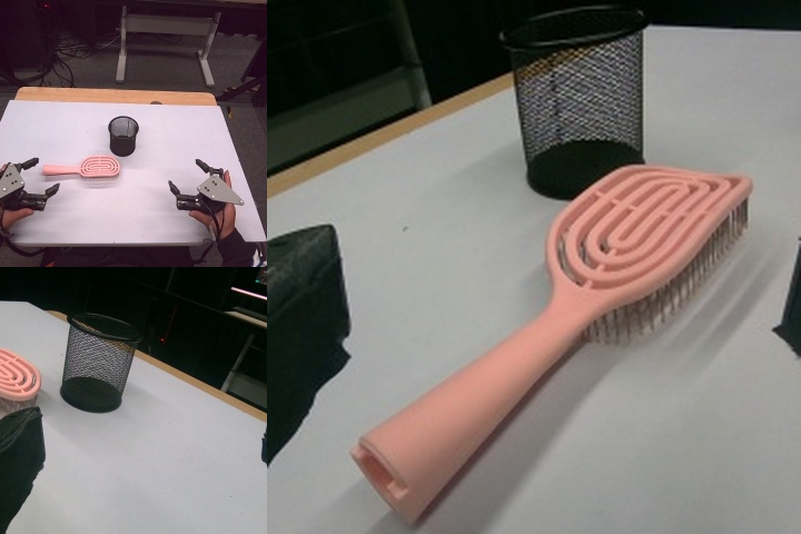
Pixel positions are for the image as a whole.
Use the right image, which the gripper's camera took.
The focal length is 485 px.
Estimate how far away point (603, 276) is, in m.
0.20
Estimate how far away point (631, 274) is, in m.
0.20
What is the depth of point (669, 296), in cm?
22.5
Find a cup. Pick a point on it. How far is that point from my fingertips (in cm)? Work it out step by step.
Where the fingertips would meet: at (575, 275), depth ≈ 11.2 cm
Cup: at (579, 101), depth ≈ 28.9 cm
Ahead = object depth - fingertip depth = 28.9 - 11.2 = 17.7 cm
Right of the fingertips ≈ 1.9 cm
Down from the fingertips ≈ -10.1 cm
Straight-line distance = √(ahead² + right² + down²) = √(17.7² + 1.9² + (-10.1)²) = 20.5 cm
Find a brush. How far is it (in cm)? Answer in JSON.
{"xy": [595, 301], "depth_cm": 19.7}
